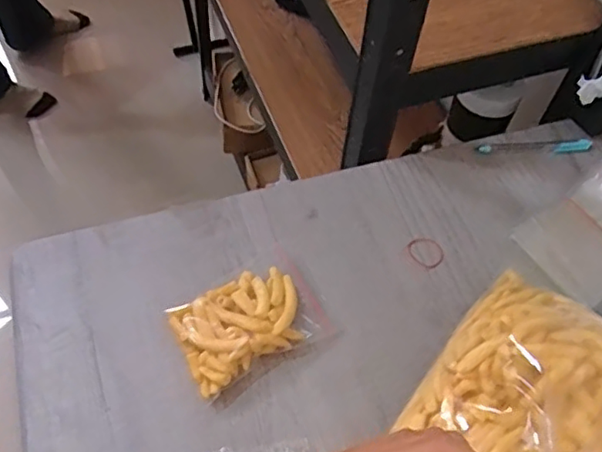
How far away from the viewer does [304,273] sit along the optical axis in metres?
0.552

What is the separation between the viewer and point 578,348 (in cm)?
43.6

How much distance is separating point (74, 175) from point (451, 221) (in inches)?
65.25

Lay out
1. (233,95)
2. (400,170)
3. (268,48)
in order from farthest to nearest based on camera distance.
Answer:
(233,95) → (268,48) → (400,170)

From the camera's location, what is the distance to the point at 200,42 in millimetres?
1745

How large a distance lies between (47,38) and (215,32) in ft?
1.994

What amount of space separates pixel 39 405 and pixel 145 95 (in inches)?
56.97

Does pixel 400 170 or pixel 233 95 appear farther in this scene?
pixel 233 95

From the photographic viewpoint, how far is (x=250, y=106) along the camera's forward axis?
57.97 inches

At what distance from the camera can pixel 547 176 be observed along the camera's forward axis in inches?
24.83

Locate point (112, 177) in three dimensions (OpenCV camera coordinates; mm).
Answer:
(-632, -162, 1978)

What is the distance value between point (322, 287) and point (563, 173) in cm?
29.8

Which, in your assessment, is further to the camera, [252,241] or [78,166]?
[78,166]

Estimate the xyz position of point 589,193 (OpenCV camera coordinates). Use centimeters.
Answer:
(29.7, -3.3, 60.6)

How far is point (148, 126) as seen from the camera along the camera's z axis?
1.835m

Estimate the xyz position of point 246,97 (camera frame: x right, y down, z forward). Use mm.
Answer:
(-138, -323, 1481)

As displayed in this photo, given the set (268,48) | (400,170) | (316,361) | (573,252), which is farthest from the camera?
(268,48)

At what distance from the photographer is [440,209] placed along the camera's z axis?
0.608m

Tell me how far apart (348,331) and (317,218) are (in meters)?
0.124

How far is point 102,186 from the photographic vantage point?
78.55 inches

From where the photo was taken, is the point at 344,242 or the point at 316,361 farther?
the point at 344,242

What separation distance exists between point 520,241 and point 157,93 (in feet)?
4.750

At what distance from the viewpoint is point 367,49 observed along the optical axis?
1.878 ft
